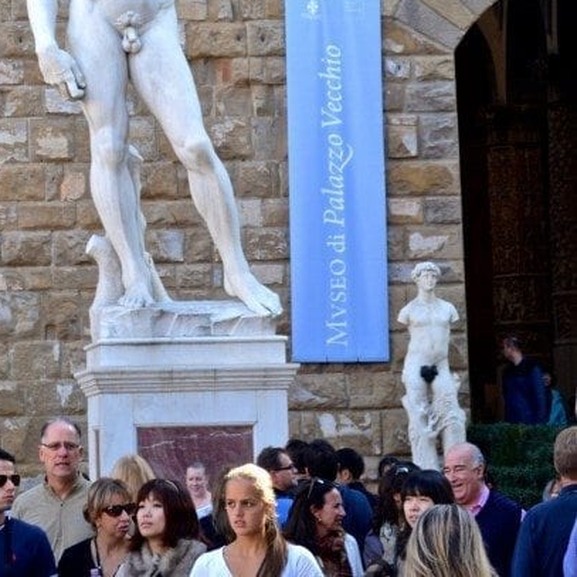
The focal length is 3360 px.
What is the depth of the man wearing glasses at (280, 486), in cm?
1224.2
